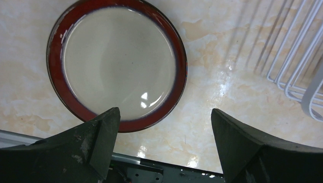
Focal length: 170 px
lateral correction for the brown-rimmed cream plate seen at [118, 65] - left
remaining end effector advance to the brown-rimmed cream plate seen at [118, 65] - 12 cm
